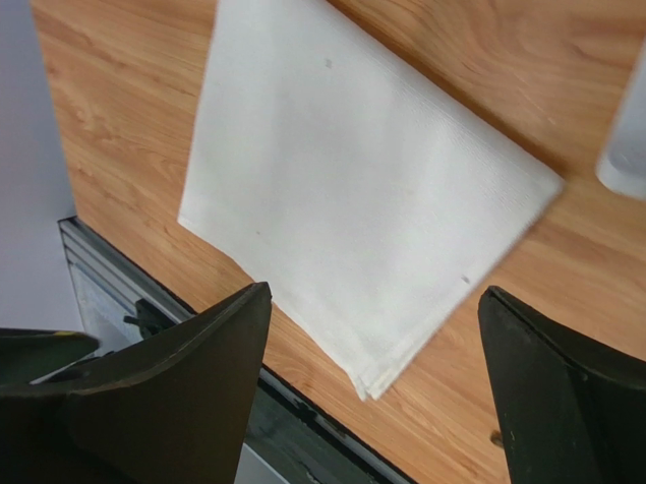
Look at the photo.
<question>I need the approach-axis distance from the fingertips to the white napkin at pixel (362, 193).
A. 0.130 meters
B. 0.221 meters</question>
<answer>A</answer>
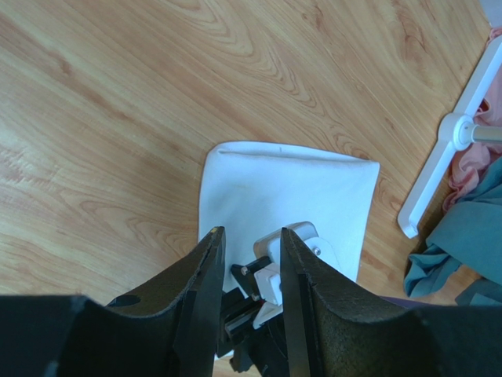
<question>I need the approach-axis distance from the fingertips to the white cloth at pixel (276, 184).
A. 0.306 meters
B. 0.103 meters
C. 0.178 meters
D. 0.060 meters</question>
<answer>C</answer>
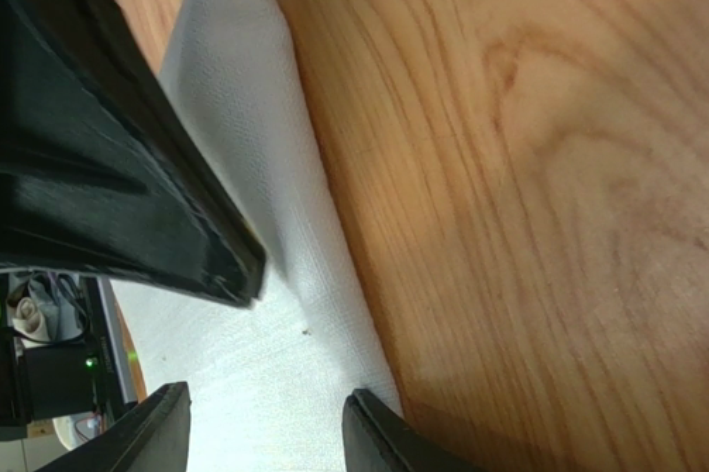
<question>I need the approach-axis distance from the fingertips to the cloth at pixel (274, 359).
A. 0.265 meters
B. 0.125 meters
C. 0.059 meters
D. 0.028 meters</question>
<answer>D</answer>
